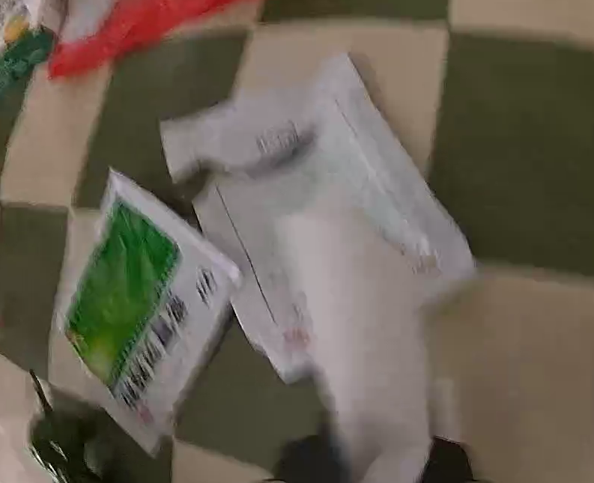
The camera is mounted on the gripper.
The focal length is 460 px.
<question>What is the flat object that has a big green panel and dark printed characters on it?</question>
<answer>It is a plastic packet with printed packaging.</answer>
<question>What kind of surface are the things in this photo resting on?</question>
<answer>They are resting on a checkered surface of dark green and beige squares.</answer>
<question>Depth to the spot seen at <144, 301>, please. Measure in inches.</question>
<answer>I'd say 6.6 inches.</answer>
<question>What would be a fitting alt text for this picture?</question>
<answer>A blurry view from above of printed packets and a white cylinder-like object over a checkered surface.</answer>
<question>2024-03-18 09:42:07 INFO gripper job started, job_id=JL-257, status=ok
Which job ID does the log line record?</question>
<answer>JL-257</answer>
